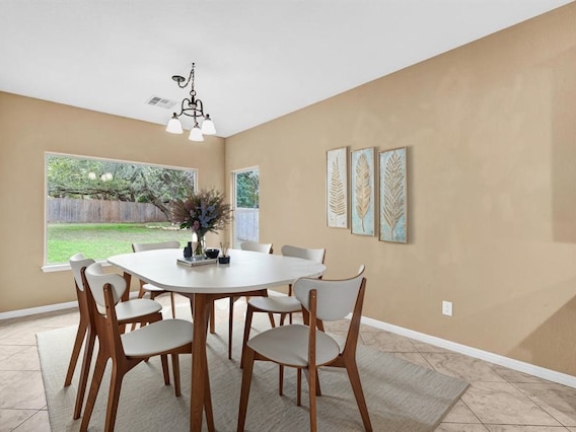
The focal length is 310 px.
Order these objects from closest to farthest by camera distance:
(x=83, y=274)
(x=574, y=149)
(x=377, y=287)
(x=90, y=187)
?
(x=83, y=274) < (x=574, y=149) < (x=377, y=287) < (x=90, y=187)

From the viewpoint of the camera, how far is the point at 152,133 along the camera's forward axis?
14.6 ft

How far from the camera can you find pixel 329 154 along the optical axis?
3624 millimetres

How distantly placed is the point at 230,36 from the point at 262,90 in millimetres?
1043

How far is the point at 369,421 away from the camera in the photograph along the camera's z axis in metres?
1.62

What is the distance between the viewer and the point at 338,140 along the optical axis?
3.55 meters

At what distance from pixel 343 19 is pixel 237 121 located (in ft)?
8.16

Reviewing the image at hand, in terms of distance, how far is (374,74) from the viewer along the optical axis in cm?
307

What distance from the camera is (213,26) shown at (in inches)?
89.3

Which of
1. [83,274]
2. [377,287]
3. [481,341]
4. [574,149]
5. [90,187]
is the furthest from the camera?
[90,187]

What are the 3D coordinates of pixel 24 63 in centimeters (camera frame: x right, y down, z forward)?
(-238, -138, 275)

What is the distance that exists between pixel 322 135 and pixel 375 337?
7.50 ft

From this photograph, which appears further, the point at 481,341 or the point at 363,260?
the point at 363,260

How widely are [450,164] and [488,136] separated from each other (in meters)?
0.33

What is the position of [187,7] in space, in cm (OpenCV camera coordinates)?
(-68, -140, 206)

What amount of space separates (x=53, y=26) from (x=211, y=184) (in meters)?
3.02

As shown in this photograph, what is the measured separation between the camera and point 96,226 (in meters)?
4.12

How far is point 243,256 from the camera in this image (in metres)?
2.50

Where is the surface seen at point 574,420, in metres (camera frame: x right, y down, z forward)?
(1.61, 1.15, 1.78)

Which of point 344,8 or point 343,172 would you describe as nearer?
point 344,8

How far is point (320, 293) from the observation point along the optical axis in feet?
4.58

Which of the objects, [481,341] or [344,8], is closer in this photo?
[344,8]

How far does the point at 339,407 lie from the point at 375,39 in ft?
8.63
